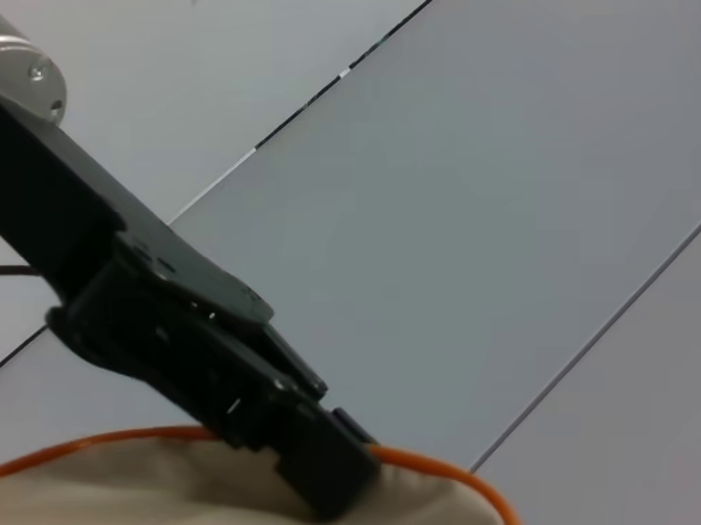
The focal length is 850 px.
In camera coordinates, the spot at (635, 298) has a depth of 625 millimetres.
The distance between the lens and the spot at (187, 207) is 839 millimetres.
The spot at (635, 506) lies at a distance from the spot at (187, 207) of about 498 millimetres.
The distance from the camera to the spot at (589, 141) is 736 millimetres.
